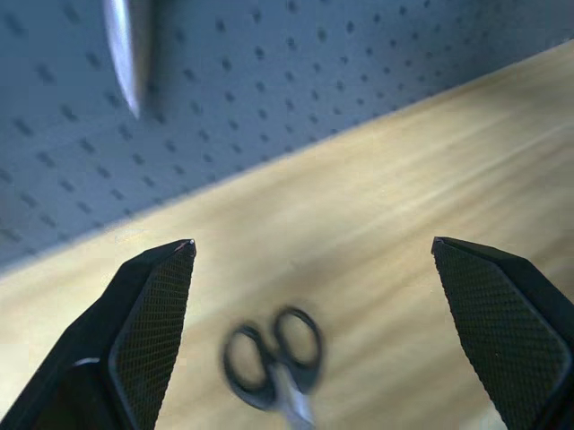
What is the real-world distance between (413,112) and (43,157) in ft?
0.997

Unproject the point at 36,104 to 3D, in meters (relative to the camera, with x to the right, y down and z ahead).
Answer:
(-0.132, -0.059, 0.184)

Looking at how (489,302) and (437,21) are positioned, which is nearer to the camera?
(489,302)

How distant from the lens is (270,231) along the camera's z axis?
266 millimetres

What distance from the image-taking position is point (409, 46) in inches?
11.08

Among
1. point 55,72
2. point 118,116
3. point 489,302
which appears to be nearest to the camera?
point 489,302

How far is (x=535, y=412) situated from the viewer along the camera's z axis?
64 millimetres

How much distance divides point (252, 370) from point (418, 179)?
19.7 cm

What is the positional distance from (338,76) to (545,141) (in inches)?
8.35

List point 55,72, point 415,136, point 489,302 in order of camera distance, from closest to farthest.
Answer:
1. point 489,302
2. point 55,72
3. point 415,136

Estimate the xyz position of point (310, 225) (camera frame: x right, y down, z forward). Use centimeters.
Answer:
(1.8, 0.7, 26.8)

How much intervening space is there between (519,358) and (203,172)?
245mm

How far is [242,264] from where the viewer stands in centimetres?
25.1

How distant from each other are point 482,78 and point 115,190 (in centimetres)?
37.2

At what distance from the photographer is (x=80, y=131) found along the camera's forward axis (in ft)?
0.676

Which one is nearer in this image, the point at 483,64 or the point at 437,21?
the point at 437,21

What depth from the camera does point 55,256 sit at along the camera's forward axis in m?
0.256

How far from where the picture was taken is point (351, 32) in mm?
243

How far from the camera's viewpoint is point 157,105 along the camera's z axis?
21.5cm

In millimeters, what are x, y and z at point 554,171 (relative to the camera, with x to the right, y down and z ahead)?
(234, -40, 304)

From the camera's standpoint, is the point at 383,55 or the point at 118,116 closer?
the point at 118,116

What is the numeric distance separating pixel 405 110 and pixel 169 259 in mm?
312

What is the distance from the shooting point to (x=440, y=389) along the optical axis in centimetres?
20.8
